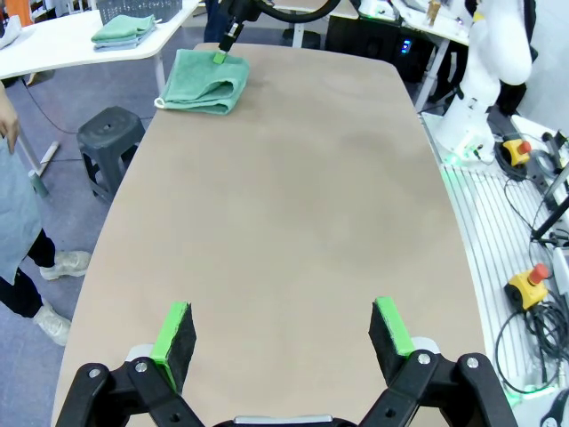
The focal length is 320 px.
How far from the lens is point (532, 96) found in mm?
2285

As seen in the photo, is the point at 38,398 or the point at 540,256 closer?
the point at 540,256

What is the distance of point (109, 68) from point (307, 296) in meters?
2.835

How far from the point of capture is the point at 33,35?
96.2 centimetres

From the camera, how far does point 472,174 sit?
816 millimetres

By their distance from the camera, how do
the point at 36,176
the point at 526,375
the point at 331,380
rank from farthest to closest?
the point at 36,176 > the point at 526,375 > the point at 331,380

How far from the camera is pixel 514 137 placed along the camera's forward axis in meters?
0.897

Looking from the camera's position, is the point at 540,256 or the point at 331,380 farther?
the point at 540,256

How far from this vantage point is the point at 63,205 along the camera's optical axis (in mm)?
1490

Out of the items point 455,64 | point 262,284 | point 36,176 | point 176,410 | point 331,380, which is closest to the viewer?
point 176,410

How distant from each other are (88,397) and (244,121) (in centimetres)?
60.8

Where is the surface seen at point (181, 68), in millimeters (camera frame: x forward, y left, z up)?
(651, 228, 342)

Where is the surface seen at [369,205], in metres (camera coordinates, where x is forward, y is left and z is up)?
(0.524, -0.145, 0.023)

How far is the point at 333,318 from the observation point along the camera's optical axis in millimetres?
405

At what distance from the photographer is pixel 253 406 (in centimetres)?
33.0

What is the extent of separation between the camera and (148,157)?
0.548 m

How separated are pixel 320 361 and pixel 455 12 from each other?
2504 millimetres

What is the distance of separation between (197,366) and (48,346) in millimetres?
1222

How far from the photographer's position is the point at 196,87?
2.092ft

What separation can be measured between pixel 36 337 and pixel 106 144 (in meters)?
0.932

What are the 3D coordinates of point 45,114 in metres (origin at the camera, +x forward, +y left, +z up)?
(1.930, 1.844, 0.822)

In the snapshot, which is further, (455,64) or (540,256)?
(455,64)

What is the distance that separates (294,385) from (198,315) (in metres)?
0.149
